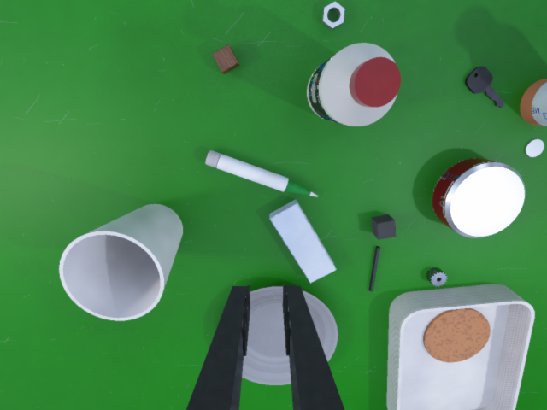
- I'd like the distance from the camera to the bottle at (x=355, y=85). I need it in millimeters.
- Approx. 194 mm.
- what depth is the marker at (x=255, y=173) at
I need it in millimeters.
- Approx. 324 mm.
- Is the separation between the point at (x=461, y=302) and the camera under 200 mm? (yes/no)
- No.
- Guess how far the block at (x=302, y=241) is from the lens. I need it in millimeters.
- Approx. 347 mm.
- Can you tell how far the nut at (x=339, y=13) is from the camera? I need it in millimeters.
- Approx. 285 mm.
